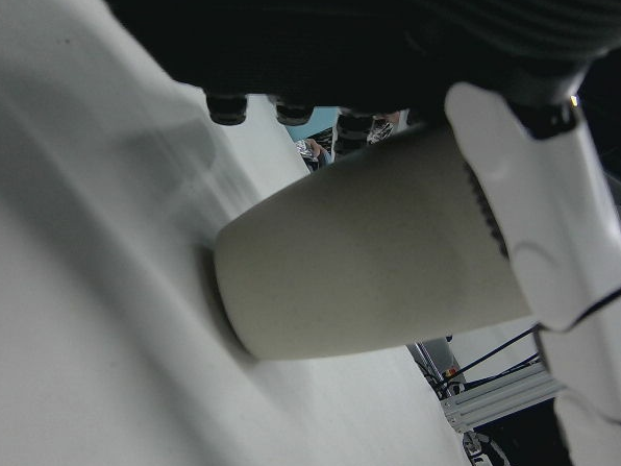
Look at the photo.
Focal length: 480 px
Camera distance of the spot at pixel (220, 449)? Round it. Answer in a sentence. From the lens, the spot at pixel (220, 449) is about 13 centimetres away.
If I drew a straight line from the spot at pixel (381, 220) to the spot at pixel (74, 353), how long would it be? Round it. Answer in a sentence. The real-world distance between the spot at pixel (381, 220) and the spot at pixel (74, 353) is approximately 8 centimetres.
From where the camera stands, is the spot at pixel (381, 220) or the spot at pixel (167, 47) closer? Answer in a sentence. Of the spot at pixel (381, 220) and the spot at pixel (167, 47), the camera is closer to the spot at pixel (167, 47).
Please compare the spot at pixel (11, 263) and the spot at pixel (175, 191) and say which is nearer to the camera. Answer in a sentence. The spot at pixel (11, 263) and the spot at pixel (175, 191) differ in depth, and the closer of them is the spot at pixel (11, 263).
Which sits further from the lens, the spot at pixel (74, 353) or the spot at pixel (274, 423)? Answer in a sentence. Of the spot at pixel (274, 423) and the spot at pixel (74, 353), the one with the larger depth is the spot at pixel (274, 423).
